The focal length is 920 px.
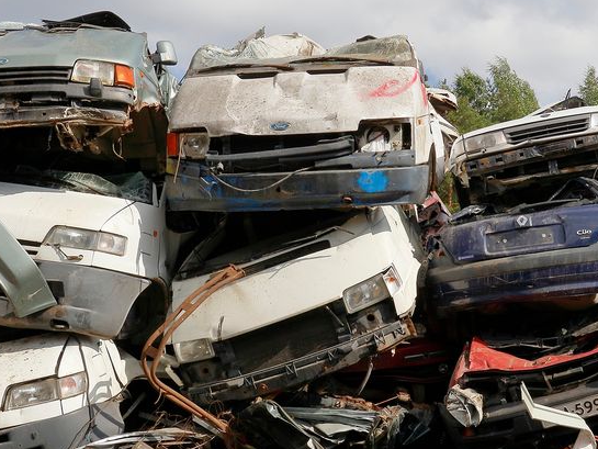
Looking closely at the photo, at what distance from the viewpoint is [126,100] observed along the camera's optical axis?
6.74 meters

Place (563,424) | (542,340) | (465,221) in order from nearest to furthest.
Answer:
1. (563,424)
2. (542,340)
3. (465,221)

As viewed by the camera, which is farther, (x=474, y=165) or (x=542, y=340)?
(x=474, y=165)

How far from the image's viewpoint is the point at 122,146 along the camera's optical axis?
7557 mm

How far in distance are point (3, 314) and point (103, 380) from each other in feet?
2.54

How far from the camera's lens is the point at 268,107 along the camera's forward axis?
6.49 m

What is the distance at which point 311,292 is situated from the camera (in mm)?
6070

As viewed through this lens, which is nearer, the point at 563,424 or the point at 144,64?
the point at 563,424

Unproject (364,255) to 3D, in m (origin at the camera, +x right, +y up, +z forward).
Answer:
(0.44, -0.21, 6.21)

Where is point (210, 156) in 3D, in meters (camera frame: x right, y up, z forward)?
(-0.63, 0.48, 6.47)

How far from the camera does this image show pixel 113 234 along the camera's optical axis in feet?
20.5

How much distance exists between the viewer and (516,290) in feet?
20.2

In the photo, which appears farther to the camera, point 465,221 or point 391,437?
point 465,221

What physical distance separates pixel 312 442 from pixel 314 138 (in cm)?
207

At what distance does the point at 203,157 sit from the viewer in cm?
649

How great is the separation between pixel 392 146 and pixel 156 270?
1.89 meters

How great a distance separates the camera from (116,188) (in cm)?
692

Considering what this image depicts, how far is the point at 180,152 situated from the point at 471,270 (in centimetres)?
222

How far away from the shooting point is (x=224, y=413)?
6257 mm

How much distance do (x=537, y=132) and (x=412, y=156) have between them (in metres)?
2.52

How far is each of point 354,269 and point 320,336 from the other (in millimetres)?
501

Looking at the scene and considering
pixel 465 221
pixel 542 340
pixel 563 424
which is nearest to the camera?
pixel 563 424

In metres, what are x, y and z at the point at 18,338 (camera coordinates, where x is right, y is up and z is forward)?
(-1.89, -0.77, 6.16)
